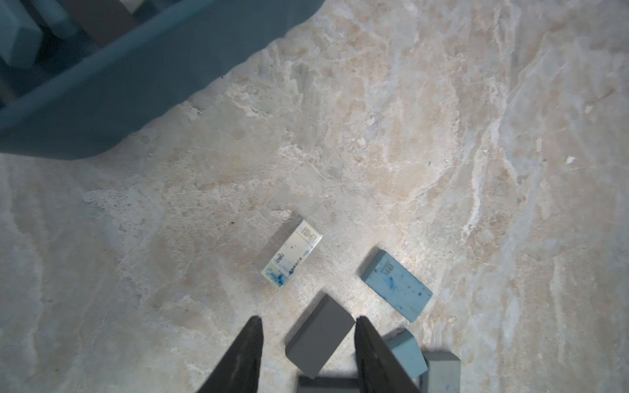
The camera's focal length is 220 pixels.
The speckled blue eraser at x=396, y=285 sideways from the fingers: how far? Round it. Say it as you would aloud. Right by two inches
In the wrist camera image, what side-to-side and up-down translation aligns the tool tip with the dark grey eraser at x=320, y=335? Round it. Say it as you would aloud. Right by zero inches / down by two inches
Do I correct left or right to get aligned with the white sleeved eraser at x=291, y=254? Left
